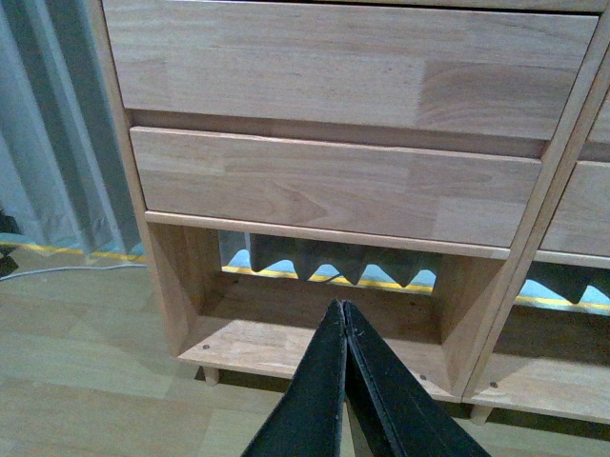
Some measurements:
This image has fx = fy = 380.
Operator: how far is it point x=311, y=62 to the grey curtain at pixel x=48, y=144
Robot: approximately 95.8cm
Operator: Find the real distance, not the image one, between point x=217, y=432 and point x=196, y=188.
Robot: approximately 53.5cm
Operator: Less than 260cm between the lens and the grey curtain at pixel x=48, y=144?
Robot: yes
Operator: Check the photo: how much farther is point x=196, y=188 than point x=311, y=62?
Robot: approximately 11.8cm
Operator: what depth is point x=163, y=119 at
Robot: approximately 51.4cm
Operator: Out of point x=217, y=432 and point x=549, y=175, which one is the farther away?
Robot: point x=217, y=432
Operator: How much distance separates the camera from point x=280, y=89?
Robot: approximately 45.7cm
